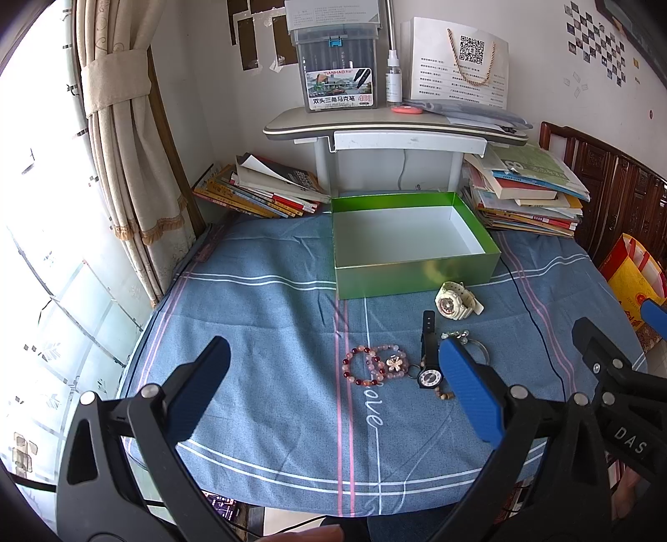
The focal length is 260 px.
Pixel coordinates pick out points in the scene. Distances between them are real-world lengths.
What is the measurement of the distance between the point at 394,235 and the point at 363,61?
35.3cm

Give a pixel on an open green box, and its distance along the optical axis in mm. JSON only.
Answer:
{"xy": [417, 273], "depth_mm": 372}

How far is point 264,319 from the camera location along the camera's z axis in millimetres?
393

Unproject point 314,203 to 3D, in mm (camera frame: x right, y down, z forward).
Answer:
(-44, -141, 575)

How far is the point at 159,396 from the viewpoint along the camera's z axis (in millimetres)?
60

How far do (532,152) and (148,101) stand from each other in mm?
825

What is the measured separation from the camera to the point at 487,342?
0.32 m

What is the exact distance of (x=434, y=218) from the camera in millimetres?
535

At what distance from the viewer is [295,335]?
1.183ft

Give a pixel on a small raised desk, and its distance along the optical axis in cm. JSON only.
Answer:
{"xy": [388, 125], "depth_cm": 33.1}

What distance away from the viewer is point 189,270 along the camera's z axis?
1.609 ft

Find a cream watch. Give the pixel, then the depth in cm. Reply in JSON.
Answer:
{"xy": [452, 302], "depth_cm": 34.8}

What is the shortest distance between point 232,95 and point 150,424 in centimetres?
69.4

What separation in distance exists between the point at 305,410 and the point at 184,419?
0.26 m

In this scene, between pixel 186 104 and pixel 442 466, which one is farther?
pixel 186 104

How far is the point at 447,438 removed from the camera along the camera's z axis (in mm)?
232

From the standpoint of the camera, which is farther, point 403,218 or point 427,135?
point 403,218

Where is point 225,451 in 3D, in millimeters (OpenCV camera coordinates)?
(-135, 233, 236)

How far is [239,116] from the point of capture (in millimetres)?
551

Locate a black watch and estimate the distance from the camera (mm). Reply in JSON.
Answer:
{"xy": [430, 359], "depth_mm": 286}

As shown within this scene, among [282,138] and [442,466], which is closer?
[442,466]
